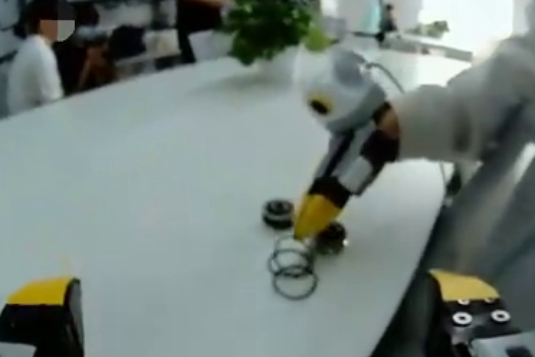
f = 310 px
Q: What is the longest measurement of the green plant @ (266,26)?
A: 266mm.
Q: Estimate how far from the lens the green plant @ (266,26) is.
A: 880mm.
